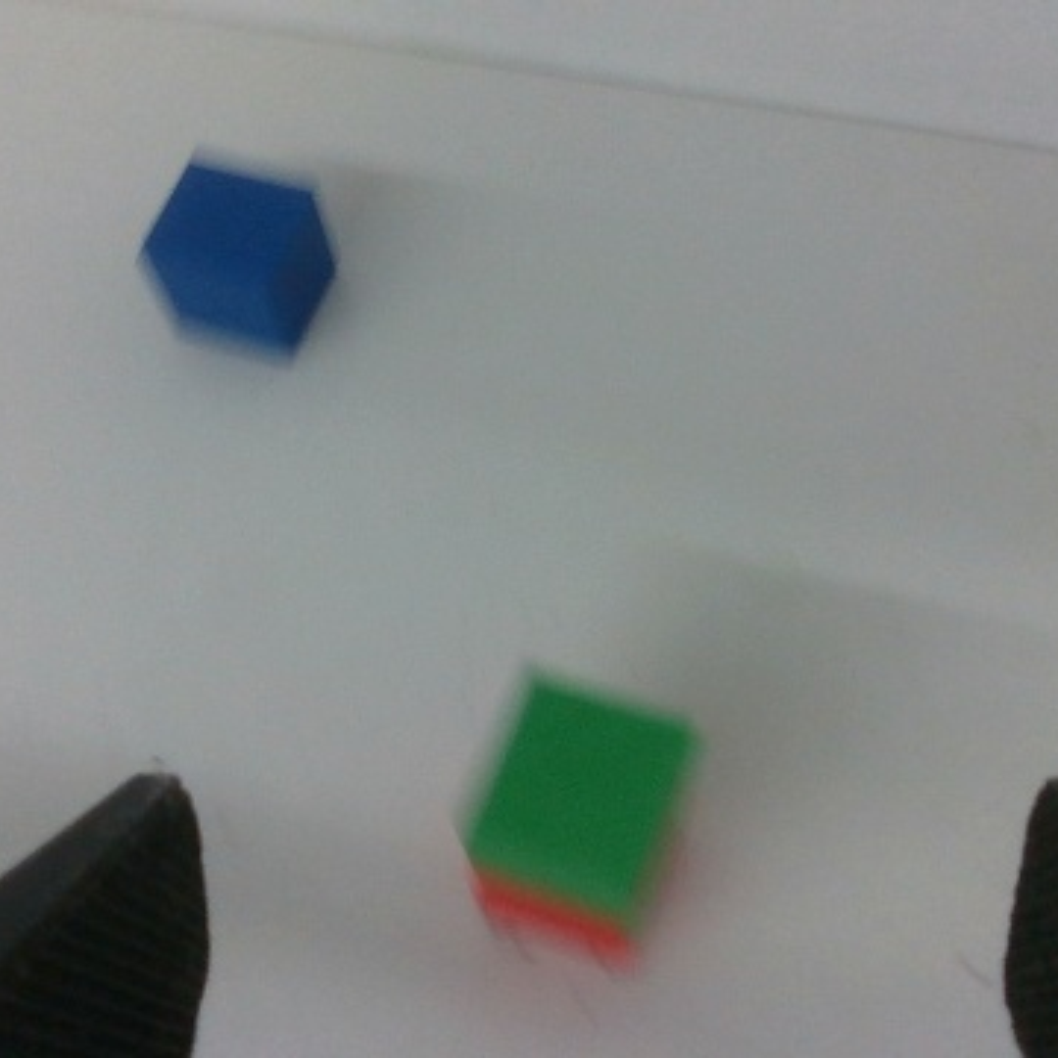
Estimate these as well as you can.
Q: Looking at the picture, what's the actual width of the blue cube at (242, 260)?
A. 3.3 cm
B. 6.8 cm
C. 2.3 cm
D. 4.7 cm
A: B
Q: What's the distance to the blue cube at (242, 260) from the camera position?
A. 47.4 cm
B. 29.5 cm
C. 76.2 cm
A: A
